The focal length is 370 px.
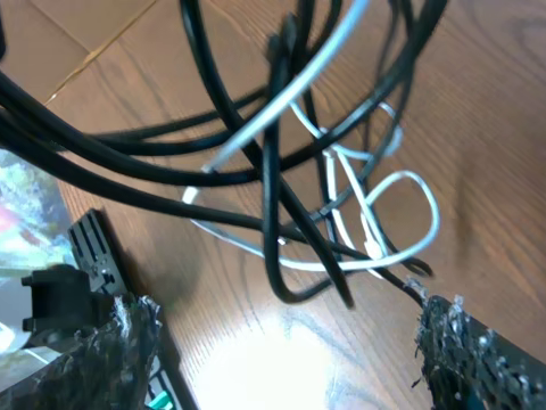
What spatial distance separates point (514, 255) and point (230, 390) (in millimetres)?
363

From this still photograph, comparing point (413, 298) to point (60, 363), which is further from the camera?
point (413, 298)

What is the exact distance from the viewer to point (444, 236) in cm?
42.0

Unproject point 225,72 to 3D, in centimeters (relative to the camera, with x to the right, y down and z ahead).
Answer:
(-8.2, -23.1, 64.2)

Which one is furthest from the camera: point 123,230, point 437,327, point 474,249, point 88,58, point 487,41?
point 88,58

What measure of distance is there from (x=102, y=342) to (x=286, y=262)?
407 millimetres

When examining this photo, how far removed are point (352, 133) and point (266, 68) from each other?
20.0cm

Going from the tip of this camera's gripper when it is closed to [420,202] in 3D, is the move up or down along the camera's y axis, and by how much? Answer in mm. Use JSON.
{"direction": "up", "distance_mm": 38}

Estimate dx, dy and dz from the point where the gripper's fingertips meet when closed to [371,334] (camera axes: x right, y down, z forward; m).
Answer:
(0.110, 0.112, 0.321)

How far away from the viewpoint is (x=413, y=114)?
485mm

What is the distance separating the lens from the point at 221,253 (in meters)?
0.525

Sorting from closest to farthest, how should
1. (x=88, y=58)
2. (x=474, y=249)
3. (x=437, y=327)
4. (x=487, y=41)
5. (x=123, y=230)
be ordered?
(x=437, y=327)
(x=474, y=249)
(x=487, y=41)
(x=123, y=230)
(x=88, y=58)

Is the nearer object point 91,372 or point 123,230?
point 91,372

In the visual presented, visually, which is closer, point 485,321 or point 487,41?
point 485,321

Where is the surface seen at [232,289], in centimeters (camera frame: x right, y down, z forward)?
(-5.4, 11.4, 50.0)

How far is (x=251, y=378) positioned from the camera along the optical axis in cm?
45.1

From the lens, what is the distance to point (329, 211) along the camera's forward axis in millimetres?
482

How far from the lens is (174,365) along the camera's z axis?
19.51 inches

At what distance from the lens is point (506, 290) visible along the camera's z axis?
1.243 ft

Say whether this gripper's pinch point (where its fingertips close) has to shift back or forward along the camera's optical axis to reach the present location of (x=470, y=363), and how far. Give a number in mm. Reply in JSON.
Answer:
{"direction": "back", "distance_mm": 21}

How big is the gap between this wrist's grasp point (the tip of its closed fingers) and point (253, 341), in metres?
0.397

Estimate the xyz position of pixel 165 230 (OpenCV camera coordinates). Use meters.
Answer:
(-0.167, 0.040, 0.577)

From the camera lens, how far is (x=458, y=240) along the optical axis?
1.354 feet

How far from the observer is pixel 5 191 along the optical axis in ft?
2.905

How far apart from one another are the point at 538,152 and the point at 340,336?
0.310 metres

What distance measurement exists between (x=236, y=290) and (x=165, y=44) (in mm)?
518

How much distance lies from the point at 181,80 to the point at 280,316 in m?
0.462
